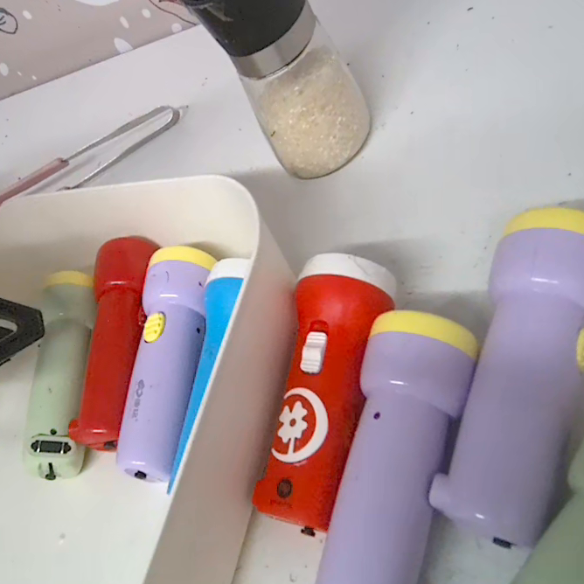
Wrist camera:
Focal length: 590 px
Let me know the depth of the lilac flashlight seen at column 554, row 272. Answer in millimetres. It's about 225 millimetres away.
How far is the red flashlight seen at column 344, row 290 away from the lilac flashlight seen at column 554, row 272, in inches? I'd say 3.3 inches.
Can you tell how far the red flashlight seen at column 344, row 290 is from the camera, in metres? About 0.270 metres.
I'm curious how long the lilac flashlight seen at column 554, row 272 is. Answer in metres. close to 0.120 metres
